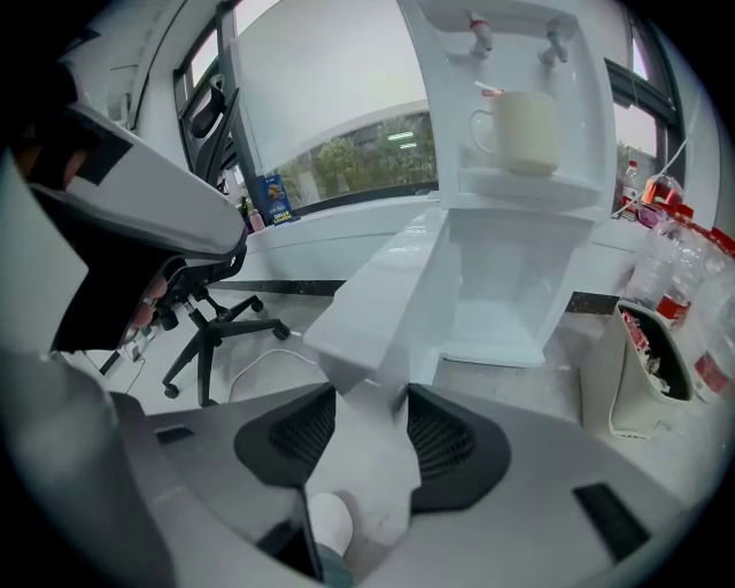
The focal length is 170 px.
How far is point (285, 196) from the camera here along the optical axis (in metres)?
0.87

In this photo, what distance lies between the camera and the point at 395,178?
0.77 metres

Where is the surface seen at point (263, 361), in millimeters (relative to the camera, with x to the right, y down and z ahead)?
(-420, 258, 603)

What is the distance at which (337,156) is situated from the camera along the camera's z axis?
789mm

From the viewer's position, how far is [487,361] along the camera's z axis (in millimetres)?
394

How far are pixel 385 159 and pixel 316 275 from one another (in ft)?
2.23

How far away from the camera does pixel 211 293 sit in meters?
1.49

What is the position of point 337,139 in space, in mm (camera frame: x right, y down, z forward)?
(-172, -840, 730)

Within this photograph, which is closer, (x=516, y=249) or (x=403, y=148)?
(x=516, y=249)

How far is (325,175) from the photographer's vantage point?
2.873ft

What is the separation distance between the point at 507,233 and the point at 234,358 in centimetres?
109.4

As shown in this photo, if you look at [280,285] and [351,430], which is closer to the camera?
[351,430]

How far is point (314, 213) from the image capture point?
37.08 inches

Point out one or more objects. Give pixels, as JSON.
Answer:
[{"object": "open cabinet door", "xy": [385, 287]}, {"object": "office chair", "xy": [194, 309]}]

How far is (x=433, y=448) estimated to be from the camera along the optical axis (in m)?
0.07

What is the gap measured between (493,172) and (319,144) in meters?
1.01

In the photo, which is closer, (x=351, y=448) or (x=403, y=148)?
(x=351, y=448)

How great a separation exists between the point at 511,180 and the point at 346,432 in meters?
0.58
